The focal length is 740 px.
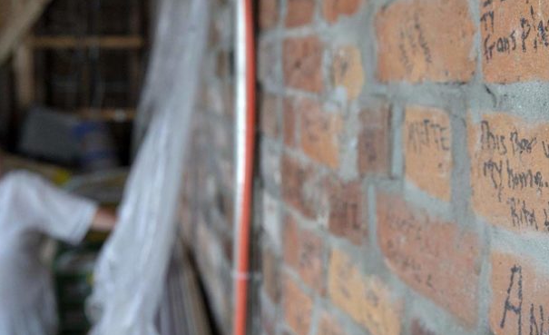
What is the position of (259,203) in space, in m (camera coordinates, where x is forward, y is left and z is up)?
(1.30, 0.03, -0.06)

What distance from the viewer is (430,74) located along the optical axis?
62cm

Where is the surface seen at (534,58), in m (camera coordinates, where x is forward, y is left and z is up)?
(0.47, -0.17, 0.07)

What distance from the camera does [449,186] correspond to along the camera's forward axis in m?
0.59

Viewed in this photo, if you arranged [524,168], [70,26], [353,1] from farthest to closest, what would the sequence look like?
[70,26]
[353,1]
[524,168]

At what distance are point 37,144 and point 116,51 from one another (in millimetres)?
933

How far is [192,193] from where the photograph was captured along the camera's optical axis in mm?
2540

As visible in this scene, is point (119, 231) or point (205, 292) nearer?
point (119, 231)

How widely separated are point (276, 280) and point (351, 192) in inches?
15.8

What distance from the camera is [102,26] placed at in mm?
5362

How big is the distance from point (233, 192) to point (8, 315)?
1.54m

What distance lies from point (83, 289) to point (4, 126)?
2.53m

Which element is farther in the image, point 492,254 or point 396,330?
point 396,330

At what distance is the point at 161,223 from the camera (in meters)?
1.65

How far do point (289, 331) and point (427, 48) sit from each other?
60 centimetres

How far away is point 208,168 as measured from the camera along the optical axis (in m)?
2.07

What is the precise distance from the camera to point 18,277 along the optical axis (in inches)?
106

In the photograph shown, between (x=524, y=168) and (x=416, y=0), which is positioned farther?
(x=416, y=0)

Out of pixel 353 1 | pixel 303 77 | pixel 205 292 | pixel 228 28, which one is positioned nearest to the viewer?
pixel 353 1

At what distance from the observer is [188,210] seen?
275 cm

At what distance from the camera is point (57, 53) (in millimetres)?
5395

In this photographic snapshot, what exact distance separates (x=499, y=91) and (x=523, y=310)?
0.50ft

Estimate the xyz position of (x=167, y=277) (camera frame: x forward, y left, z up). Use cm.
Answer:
(259, 37, -38)
